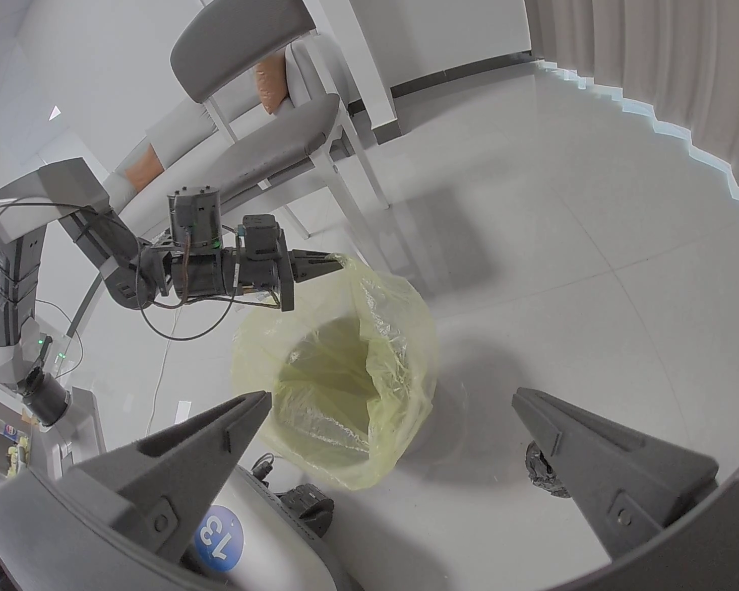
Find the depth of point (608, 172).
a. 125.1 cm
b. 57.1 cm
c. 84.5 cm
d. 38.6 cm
b

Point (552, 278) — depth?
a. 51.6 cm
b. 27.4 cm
a

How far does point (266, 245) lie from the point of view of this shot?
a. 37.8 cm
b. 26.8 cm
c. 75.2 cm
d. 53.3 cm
b

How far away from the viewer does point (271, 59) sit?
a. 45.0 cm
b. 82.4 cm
b

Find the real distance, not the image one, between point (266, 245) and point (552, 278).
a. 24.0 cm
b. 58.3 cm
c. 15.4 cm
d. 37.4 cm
b

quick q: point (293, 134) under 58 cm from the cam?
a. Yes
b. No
a

